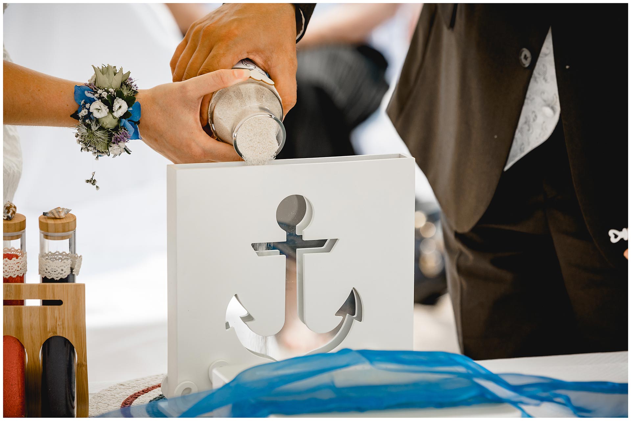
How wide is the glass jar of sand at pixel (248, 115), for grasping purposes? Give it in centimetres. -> 6.9 centimetres
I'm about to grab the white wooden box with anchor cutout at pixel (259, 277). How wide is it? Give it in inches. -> 9.1 inches
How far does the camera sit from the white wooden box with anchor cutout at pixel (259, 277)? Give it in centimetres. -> 74.8 centimetres
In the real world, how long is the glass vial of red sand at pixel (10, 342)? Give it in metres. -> 0.177 metres
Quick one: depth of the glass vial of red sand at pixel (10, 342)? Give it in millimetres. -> 724 millimetres
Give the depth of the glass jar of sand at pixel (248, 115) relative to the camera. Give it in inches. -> 29.0 inches
